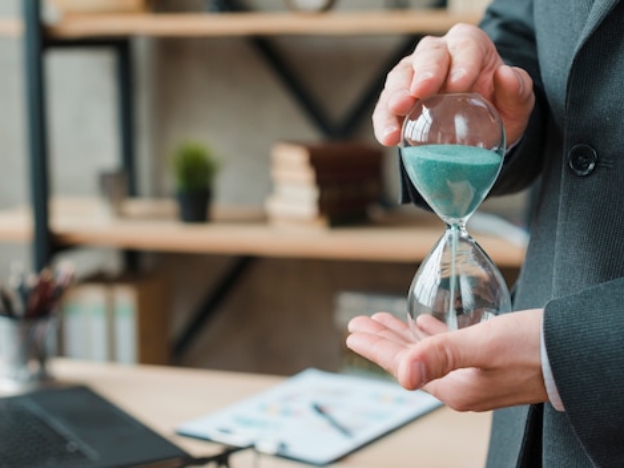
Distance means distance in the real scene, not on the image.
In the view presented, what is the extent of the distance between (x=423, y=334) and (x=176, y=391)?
2.69ft

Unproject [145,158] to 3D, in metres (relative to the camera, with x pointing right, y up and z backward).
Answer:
(-0.45, 0.20, -2.92)

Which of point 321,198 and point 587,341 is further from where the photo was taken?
point 321,198

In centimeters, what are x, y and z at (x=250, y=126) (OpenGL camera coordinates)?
(-16, 28, -286)

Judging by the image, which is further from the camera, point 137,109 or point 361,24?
point 137,109

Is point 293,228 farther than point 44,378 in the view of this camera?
Yes

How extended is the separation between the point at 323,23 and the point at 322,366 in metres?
1.00

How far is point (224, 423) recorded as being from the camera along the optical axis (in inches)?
58.0

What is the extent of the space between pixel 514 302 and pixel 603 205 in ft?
0.84

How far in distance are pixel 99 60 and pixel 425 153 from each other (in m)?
2.15

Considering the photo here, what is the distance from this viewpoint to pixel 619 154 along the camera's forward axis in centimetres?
96

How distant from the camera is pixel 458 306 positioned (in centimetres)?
89

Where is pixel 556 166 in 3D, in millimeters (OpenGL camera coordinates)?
(241, 66, -1080)

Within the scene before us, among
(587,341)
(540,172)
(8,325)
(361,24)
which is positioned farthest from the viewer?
(361,24)

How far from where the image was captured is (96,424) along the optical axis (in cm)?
146

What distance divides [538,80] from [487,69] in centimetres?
19

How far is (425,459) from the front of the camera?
139cm

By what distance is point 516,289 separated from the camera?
1201mm

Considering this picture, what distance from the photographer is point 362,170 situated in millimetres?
2568

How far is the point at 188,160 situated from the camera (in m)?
2.52

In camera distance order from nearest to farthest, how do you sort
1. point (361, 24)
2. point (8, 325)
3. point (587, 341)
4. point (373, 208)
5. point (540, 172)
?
point (587, 341), point (540, 172), point (8, 325), point (361, 24), point (373, 208)

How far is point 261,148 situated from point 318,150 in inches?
16.6

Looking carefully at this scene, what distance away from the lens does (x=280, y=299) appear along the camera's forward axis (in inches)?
116
